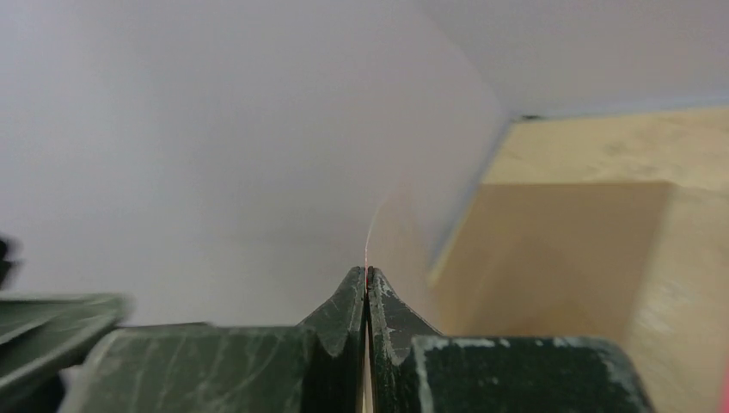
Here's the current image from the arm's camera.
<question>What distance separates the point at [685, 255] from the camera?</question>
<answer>About 39.9 centimeters.</answer>
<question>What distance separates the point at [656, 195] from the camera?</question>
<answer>About 45.4 centimeters.</answer>
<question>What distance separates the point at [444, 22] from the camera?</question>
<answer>About 61.9 centimeters.</answer>
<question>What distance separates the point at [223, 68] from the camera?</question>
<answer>About 49.7 centimeters.</answer>
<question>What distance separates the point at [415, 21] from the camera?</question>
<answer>About 62.5 centimeters.</answer>
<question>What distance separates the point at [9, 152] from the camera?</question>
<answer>About 40.5 centimeters.</answer>
